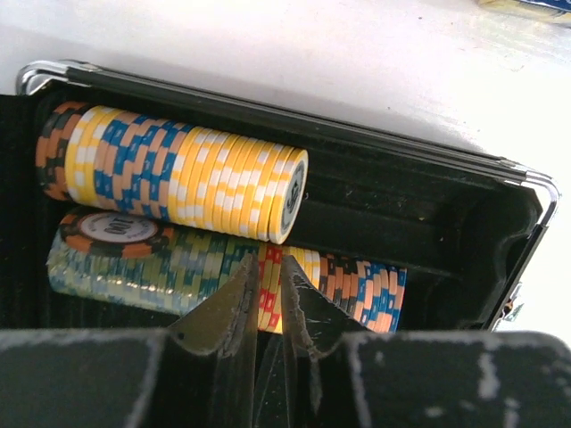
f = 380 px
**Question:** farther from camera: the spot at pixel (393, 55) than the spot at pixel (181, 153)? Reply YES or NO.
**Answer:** YES

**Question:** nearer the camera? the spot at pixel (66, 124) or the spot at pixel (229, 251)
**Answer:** The spot at pixel (66, 124)

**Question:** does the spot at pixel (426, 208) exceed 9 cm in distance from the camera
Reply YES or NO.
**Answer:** YES

